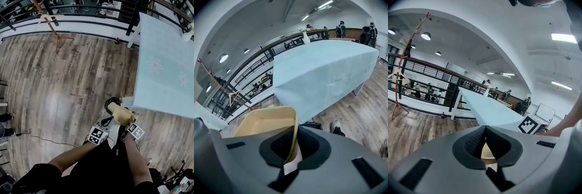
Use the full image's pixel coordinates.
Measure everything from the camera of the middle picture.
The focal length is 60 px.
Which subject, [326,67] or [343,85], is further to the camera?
[343,85]

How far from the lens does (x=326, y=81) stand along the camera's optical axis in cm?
19.1

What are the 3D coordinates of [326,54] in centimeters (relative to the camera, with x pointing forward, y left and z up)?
(19.6, -15.4, 19.2)

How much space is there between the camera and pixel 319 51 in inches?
10.19

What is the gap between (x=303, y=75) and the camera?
159mm

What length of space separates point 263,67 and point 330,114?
23.845ft

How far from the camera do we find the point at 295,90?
183 mm

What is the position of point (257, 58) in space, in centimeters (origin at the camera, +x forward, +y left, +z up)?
(513.5, 366.5, 406.2)

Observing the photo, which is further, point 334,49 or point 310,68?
point 334,49

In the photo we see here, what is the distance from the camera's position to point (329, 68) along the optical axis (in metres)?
0.157

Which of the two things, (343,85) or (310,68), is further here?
(343,85)

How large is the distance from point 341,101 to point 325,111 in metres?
0.325

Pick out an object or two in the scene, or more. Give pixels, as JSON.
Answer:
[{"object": "container", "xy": [266, 121]}]

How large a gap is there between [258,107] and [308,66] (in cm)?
162.5

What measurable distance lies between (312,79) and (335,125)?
2.254 feet

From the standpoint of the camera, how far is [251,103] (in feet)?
5.224

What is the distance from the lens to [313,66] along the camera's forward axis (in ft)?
0.525

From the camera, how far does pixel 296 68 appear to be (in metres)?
0.193
